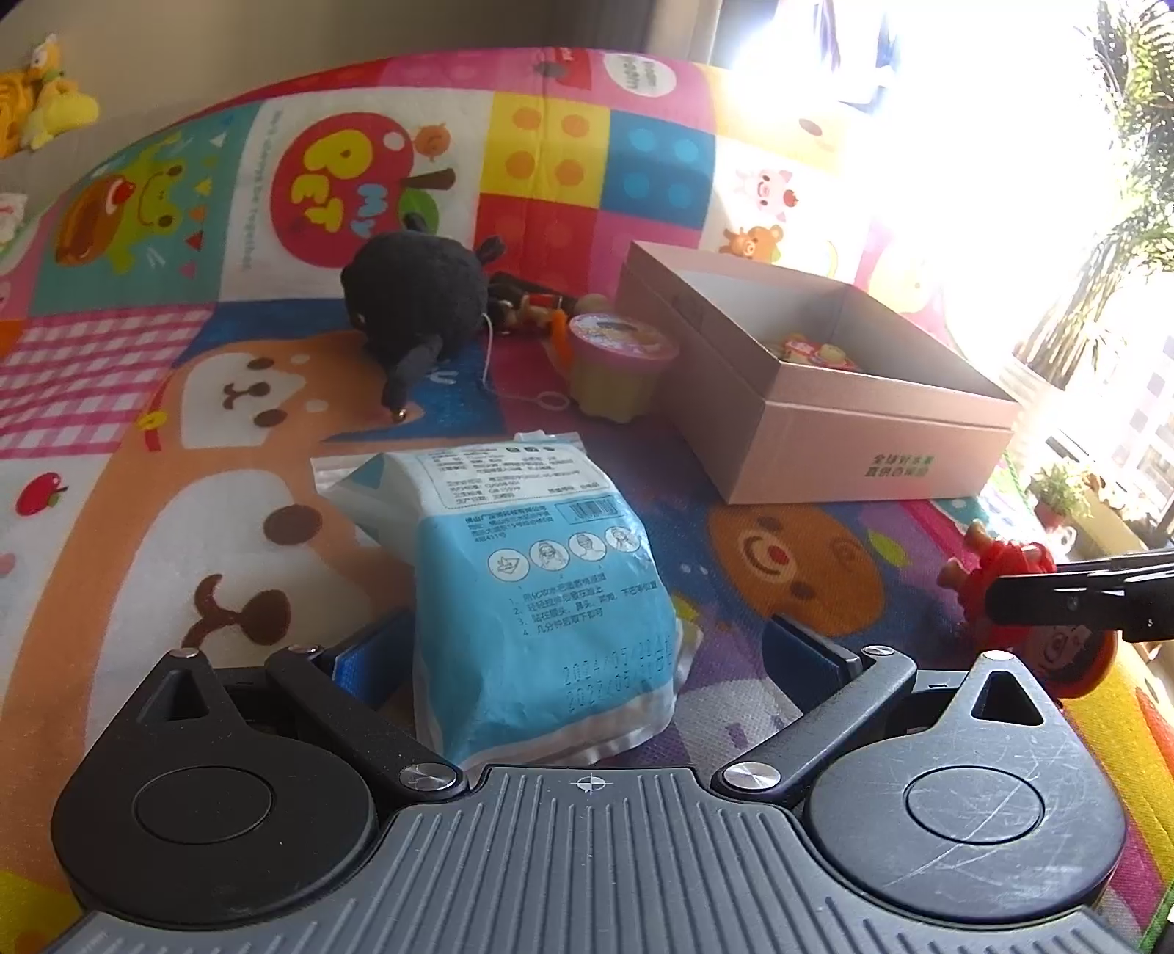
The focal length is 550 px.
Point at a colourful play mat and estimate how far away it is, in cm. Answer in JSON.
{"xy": [184, 441], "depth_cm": 20.5}
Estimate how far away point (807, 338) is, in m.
0.416
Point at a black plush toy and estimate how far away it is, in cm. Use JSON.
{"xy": [419, 301], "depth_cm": 25.4}
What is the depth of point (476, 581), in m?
0.119
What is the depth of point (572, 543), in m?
0.135
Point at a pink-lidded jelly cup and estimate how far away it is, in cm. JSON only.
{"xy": [621, 364], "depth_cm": 24.4}
